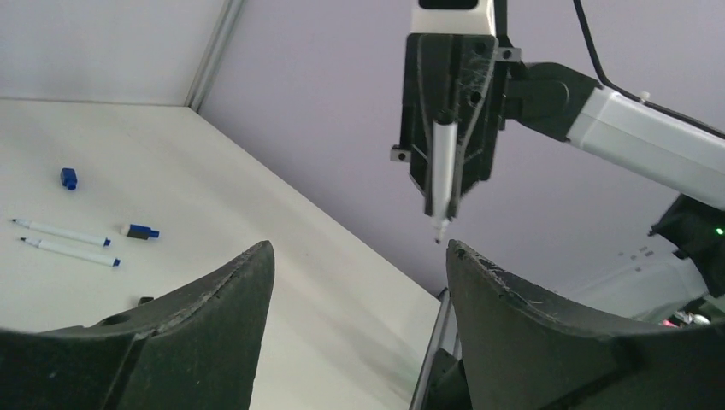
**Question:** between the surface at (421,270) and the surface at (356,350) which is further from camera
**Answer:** surface at (421,270)

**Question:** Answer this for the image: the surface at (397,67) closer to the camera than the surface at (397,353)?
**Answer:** nope

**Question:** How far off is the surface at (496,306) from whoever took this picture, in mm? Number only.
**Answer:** 94

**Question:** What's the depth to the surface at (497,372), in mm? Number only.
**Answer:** 95

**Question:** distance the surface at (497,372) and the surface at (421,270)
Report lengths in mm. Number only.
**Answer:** 716

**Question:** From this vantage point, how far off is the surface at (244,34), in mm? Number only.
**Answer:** 803

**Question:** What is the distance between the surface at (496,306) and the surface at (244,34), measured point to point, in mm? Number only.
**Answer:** 869

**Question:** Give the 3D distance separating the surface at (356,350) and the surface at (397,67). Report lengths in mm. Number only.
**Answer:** 529

